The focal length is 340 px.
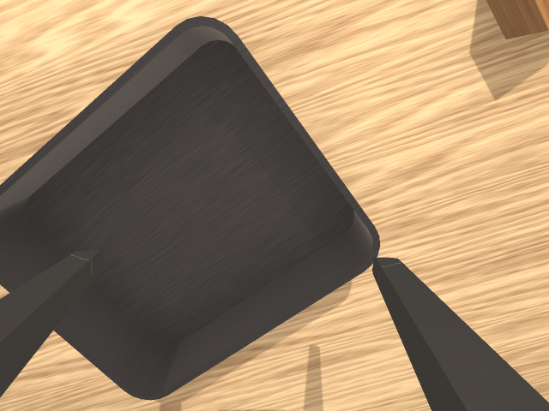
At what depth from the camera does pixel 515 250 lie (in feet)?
0.731

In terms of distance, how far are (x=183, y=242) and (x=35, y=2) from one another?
0.490 ft

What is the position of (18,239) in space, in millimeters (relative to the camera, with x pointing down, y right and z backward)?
(20, -149, -200)

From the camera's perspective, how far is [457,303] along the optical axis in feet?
0.774

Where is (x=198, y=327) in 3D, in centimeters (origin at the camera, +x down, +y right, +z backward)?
(8.5, -5.3, -23.8)

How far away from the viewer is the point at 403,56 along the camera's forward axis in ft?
0.609

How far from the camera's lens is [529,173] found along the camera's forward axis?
0.677 ft

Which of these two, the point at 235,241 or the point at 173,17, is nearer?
the point at 173,17

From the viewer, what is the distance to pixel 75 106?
19.4cm

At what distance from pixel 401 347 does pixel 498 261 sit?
0.089 metres

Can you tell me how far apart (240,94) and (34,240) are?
0.153 metres

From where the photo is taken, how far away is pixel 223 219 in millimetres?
213

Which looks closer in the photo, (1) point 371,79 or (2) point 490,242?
(1) point 371,79

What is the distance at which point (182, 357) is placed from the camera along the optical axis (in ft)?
0.730

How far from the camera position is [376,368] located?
0.833ft

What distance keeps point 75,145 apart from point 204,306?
0.414 ft
